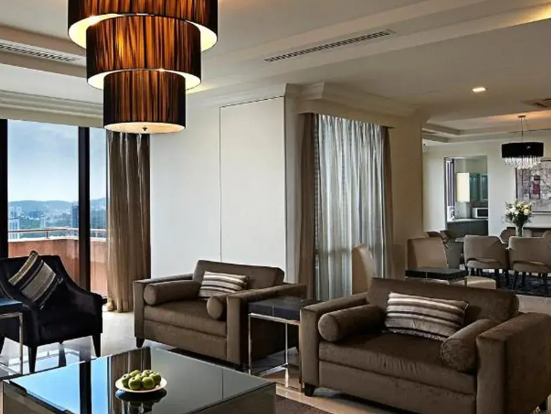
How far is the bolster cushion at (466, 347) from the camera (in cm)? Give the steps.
Edge pixels: (484, 318), (457, 371)
Real size ≈ 32.6 cm
Size in the image = √((484 - 457)² + (371 - 318)²) = 59 px
Focal length ≈ 620 px
Distance from the camera = focal length · real size / size in the image = 620 · 32.6 / 59 = 342.6 cm
